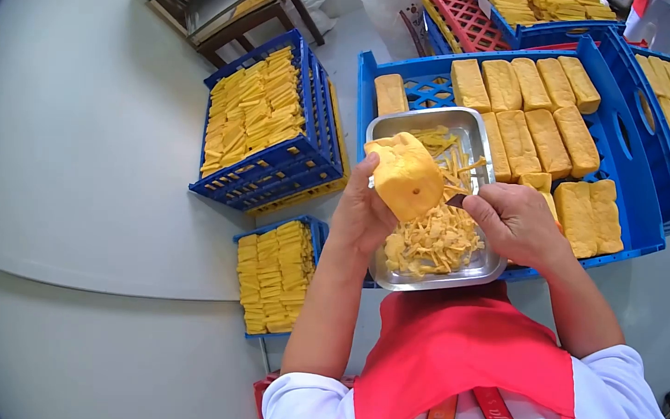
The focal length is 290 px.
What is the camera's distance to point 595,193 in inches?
13.40

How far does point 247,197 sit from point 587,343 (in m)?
1.496

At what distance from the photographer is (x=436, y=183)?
288mm

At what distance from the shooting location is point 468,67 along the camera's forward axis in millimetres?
496

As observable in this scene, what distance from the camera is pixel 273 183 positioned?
55.10 inches

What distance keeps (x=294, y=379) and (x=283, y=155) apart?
968 millimetres

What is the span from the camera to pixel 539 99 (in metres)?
0.420

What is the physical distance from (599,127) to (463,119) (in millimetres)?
343

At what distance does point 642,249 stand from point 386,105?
586mm

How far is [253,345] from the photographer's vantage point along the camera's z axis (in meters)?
1.350

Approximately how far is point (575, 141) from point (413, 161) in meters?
0.373

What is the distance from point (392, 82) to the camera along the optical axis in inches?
21.71

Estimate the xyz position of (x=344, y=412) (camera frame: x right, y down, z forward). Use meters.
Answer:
(0.001, 0.213, 0.244)

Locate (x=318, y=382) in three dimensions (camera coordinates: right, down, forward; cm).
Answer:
(-2.8, 21.3, 30.7)

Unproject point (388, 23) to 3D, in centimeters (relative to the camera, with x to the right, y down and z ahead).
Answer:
(23.7, -95.7, 121.7)

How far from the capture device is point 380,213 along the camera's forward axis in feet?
1.211

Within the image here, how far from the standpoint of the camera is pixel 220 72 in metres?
1.455

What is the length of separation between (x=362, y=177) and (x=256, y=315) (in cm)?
122.6
